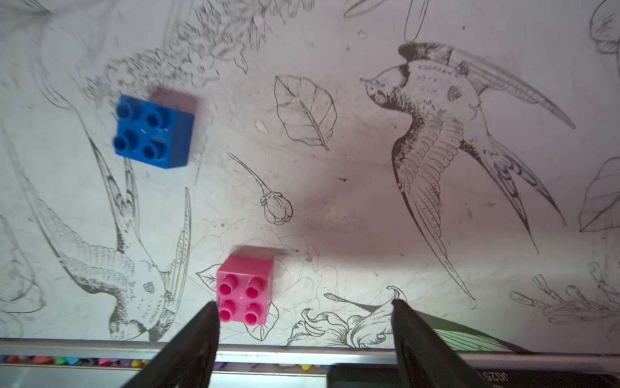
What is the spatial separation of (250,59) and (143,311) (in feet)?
0.60

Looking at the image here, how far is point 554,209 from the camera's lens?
134 mm

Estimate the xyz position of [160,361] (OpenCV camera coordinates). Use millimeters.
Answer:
(-43, 48, 64)

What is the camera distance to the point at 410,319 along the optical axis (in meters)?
0.08

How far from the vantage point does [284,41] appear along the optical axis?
12.7 centimetres

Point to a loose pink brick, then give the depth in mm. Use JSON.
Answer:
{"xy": [244, 292], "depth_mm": 129}

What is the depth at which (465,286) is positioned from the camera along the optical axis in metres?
0.15

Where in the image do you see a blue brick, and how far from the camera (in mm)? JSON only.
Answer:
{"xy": [152, 130], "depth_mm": 120}

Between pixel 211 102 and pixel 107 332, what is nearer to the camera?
pixel 211 102

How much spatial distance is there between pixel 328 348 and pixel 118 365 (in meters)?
0.17

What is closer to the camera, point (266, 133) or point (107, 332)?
point (266, 133)

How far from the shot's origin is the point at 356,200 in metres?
0.14

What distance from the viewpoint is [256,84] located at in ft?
0.43

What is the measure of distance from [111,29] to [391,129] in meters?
0.18

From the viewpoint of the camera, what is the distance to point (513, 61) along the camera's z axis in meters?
0.12

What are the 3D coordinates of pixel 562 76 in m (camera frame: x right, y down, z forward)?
(0.145, -0.059, 0.122)

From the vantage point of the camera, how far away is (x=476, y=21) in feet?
0.39

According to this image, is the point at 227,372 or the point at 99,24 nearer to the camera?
the point at 99,24

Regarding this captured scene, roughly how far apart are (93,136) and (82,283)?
10.2 cm
